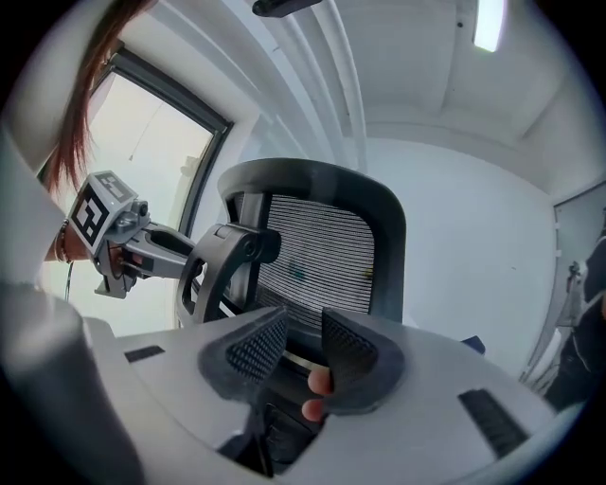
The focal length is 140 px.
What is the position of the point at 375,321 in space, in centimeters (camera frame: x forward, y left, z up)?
(7.9, -4.6, -5.2)

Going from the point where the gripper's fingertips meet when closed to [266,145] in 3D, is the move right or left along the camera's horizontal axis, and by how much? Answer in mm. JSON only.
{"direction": "left", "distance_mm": 242}

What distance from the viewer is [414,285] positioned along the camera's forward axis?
1.014 meters

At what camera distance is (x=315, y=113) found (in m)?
0.750

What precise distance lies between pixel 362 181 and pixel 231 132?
3.389 feet

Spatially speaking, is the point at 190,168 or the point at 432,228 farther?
the point at 432,228

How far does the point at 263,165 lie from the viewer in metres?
0.118

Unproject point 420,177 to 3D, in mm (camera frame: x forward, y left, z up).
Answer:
(1099, -1135, 615)

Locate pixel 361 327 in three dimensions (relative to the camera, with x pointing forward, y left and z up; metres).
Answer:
(0.075, -0.034, -0.052)

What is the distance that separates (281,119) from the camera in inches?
32.54

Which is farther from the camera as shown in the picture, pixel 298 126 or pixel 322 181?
pixel 298 126

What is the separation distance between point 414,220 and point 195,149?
1.744m

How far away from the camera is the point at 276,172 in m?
0.114

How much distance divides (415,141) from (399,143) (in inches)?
7.63

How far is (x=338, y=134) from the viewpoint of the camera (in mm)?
895

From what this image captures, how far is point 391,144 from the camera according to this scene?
4.125 ft

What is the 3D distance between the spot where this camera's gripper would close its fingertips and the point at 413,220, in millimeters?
1413

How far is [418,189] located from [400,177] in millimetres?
219

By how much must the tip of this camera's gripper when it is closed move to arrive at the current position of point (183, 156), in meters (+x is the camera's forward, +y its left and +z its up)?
(0.512, 0.704, 0.546)

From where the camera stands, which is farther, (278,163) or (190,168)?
(190,168)

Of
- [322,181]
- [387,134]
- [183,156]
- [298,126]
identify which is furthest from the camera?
[387,134]

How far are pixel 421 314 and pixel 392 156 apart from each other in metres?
1.545

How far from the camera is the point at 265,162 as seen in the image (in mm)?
116

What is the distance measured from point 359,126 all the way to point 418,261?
114.3 centimetres

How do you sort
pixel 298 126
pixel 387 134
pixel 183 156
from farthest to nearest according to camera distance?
pixel 387 134 → pixel 298 126 → pixel 183 156

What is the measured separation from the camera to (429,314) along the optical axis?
0.913m
